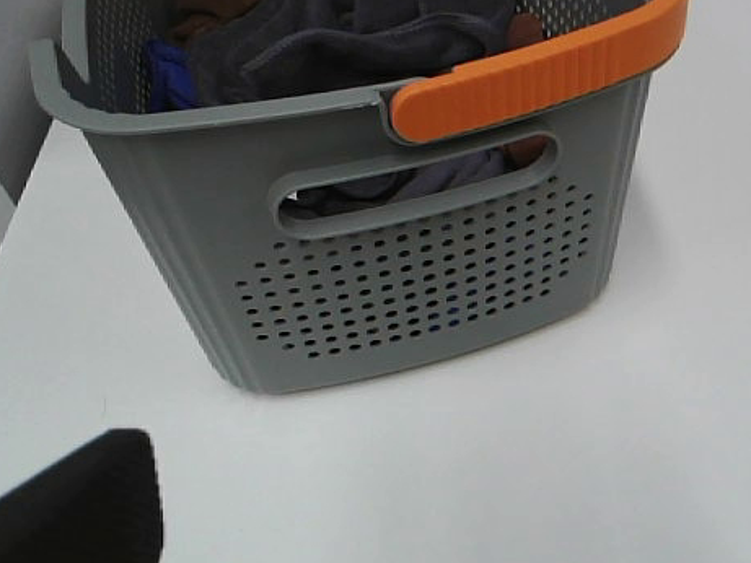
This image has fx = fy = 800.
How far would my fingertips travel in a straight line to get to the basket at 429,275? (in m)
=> 0.257 metres
